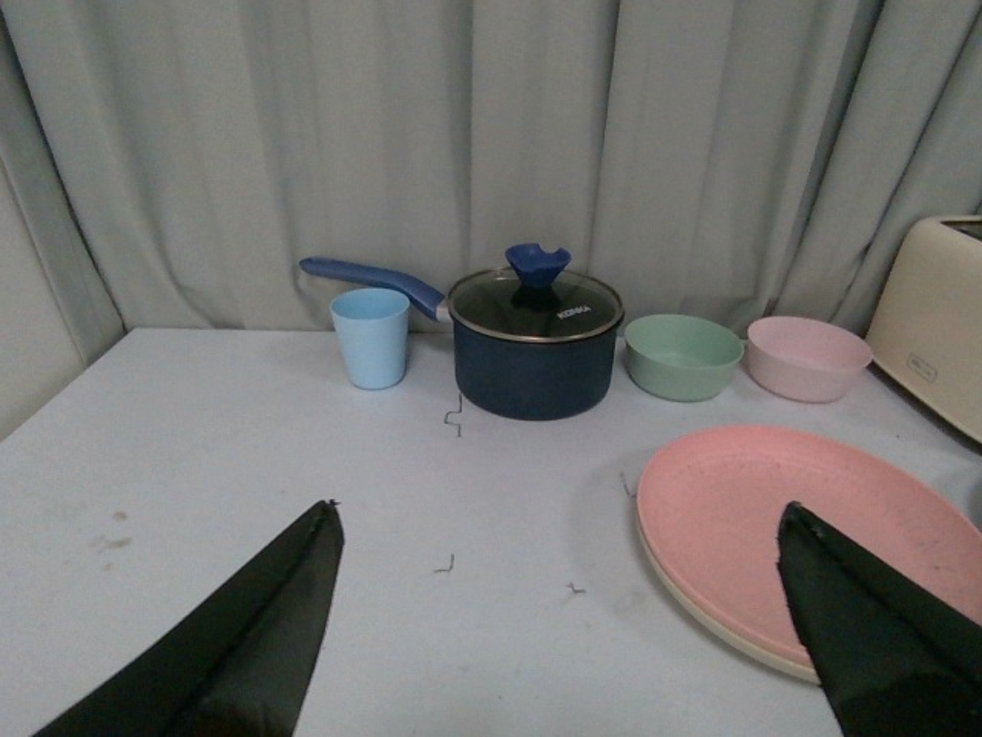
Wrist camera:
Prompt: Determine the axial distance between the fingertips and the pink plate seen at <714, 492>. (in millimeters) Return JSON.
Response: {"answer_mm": 296}

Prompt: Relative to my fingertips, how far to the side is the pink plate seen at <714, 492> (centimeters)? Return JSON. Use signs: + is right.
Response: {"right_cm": 16.9}

